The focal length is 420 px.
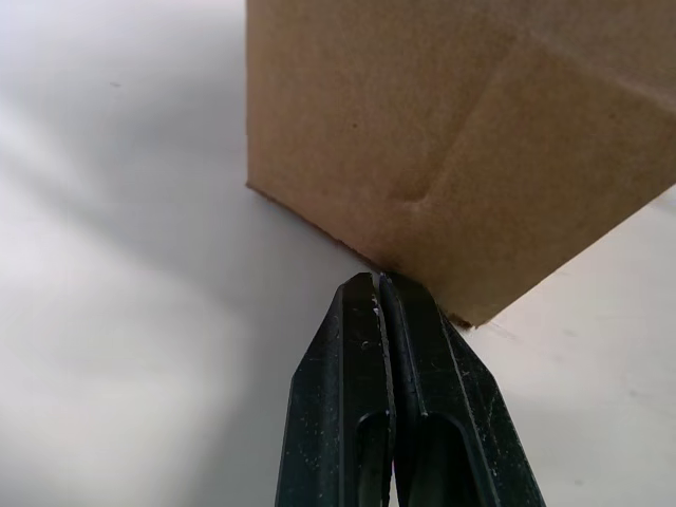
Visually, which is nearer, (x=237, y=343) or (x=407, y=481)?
(x=407, y=481)

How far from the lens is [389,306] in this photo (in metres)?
0.074

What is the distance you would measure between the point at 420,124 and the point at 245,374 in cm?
6.0

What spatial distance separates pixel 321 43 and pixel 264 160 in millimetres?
32

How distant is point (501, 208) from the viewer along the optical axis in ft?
0.226

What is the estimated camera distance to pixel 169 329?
0.088 m

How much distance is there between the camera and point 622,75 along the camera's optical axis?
0.170 ft

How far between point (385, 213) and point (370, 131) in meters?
0.018

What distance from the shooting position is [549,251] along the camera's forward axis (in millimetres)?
71

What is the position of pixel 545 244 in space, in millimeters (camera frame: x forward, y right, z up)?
(70, 35, 1)

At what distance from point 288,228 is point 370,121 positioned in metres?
0.041

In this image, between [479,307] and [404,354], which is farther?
[479,307]

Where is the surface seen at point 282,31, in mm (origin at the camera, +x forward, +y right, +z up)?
(68, -9, 36)

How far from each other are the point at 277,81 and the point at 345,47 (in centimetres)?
1.6

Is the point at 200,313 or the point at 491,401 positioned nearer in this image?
the point at 491,401

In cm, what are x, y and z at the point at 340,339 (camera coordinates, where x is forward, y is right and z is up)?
(6.8, 0.0, -1.4)

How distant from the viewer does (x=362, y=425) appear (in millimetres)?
55

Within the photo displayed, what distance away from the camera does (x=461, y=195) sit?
7.1 centimetres

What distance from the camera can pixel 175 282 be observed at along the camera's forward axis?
9.4 cm

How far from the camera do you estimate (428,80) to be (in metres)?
0.061

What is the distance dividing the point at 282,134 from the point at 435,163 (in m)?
0.032
